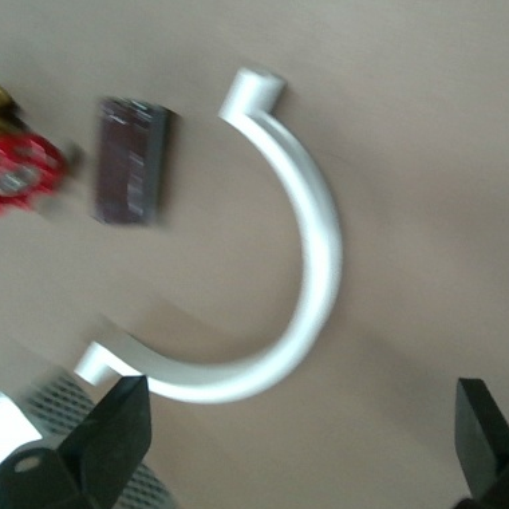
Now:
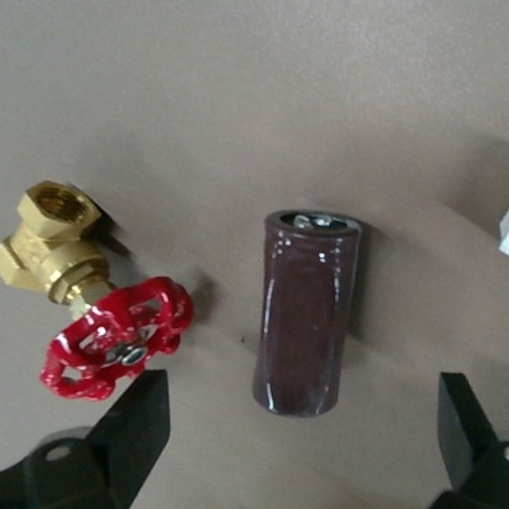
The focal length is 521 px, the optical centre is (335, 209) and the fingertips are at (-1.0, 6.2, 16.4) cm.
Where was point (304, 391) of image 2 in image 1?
[120, 209]
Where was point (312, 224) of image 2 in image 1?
[130, 103]
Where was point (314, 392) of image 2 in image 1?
[127, 211]
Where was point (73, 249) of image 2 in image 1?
out of view
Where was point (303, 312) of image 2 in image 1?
[119, 158]
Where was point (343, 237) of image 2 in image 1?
[151, 114]
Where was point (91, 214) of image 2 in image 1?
[2, 99]
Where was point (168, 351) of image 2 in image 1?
[45, 191]
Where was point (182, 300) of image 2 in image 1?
[54, 155]
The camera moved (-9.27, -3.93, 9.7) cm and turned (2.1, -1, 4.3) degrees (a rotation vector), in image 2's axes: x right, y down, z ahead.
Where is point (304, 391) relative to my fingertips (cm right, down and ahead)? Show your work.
In image 1: (120, 209)
Lens distortion: small
Corrected for the turn = (120, 209) rotated by (-2.1, 1, -4.3) degrees = (132, 244)
Parallax in x = 132 − 304 = -172 px
Pixels from centre = 132 − 335 = -203 px
Depth = (focal length × move right − pixels from centre × move ahead) ÷ parallax = (521 × (-9.27) − (-203) × 9.7) ÷ (-172) = (-4829.67 − (-1969.1)) ÷ (-172) = -2860.57 ÷ (-172) = 16.6 cm
Right of the camera = (x − centre x) × depth ÷ focal length = (304 − 335) × 16.6 ÷ 521 = -1.0 cm
Down from the camera = (y − centre y) × depth ÷ focal length = (391 − 209) × 16.6 ÷ 521 = 5.8 cm
From the fingertips = (right, down, depth) − fingertips = (-1.0, 5.8, 16.6) − (-1.0, 6.2, 16.4) = (0.0, -0.4, 0.2) cm
Would the fingertips close on that exact spot? yes
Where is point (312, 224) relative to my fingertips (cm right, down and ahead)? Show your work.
In image 1: (130, 103)
Lens distortion: small
Corrected for the turn = (130, 103) rotated by (-2.1, 1, -4.3) degrees = (135, 138)
Parallax in x = 135 − 312 = -177 px
Pixels from centre = 135 − 335 = -200 px
Depth = (focal length × move right − pixels from centre × move ahead) ÷ parallax = (521 × (-9.27) − (-200) × 9.7) ÷ (-177) = (-4829.67 − (-1940)) ÷ (-177) = -2889.67 ÷ (-177) = 16.3 cm
Right of the camera = (x − centre x) × depth ÷ focal length = (312 − 335) × 16.3 ÷ 521 = -0.7 cm
Down from the camera = (y − centre y) × depth ÷ focal length = (224 − 209) × 16.3 ÷ 521 = 0.5 cm
From the fingertips = (right, down, depth) − fingertips = (-0.7, 0.5, 16.3) − (-1.0, 6.2, 16.4) = (0.3, -5.7, -0.1) cm
Would the fingertips close on that exact spot? no
